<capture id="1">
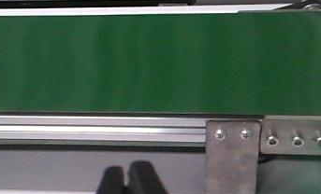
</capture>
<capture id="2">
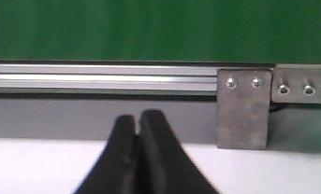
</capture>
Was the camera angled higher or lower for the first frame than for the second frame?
higher
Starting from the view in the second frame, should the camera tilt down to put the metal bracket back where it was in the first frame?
no
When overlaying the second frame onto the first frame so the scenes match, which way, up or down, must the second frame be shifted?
down
